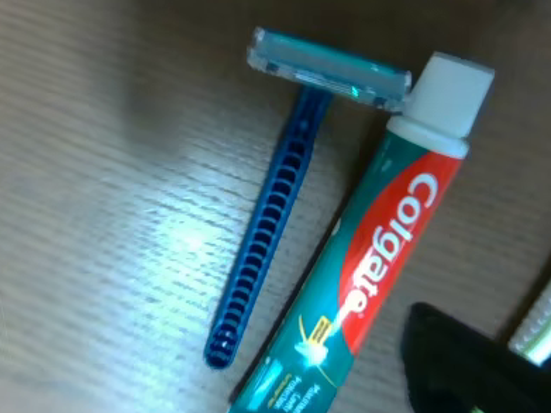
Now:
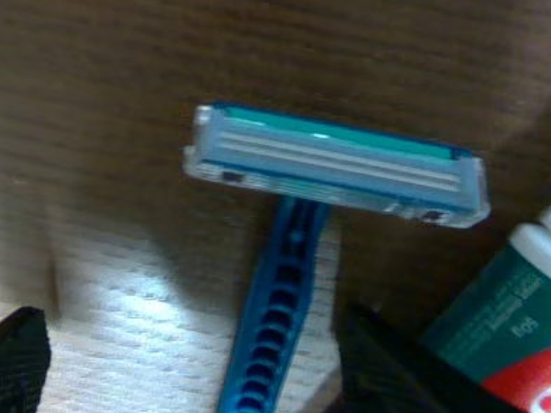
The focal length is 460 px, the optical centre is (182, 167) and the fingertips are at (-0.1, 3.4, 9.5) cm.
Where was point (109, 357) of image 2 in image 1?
[190, 187]
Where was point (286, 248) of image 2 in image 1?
[297, 132]
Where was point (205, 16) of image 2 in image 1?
out of view
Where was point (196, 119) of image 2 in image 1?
[254, 34]
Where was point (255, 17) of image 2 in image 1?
out of view
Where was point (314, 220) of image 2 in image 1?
[317, 113]
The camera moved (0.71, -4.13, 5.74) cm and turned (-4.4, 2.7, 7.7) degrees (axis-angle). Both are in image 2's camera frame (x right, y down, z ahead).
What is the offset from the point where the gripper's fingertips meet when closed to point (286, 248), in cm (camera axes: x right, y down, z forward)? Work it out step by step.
In image 1: (297, 132)
Lens distortion: small
Corrected for the turn = (297, 132) rotated by (4.4, -2.7, -7.7) degrees = (267, 83)
Shift in y = 83 - 248 = -165 px
Pixels from centre = 83 - 167 = -84 px
Depth = (focal length * move down - pixels from centre * move ahead) / shift = (460 * (-4.13) - (-84) * 5.74) / (-165) = (-1899.8 - (-482.16)) / (-165) = -1417.64 / (-165) = 8.6 cm
Right of the camera = (x - centre x) * depth / focal length = (286 - 182) * 8.6 / 460 = 1.9 cm
Down from the camera = (y - centre y) * depth / focal length = (248 - 167) * 8.6 / 460 = 1.5 cm
Offset = (right, down, depth) - fingertips = (1.9, 1.5, 8.6) - (-0.1, 3.4, 9.5) = (2.0, -1.9, -0.9) cm
Is that point where the fingertips would close? no
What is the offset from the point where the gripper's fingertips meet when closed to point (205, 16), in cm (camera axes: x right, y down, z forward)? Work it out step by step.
In image 1: out of view, so can't triangulate
Estimated depth ≈ 7.7 cm
Right of the camera = (x - centre x) * depth / focal length = (205 - 182) * 7.7 / 460 = 0.4 cm
Down from the camera = (y - centre y) * depth / focal length = (16 - 167) * 7.7 / 460 = -2.5 cm
Offset = (right, down, depth) - fingertips = (0.4, -2.5, 7.7) - (-0.1, 3.4, 9.5) = (0.5, -5.9, -1.8) cm
Is that point where the fingertips would close? no
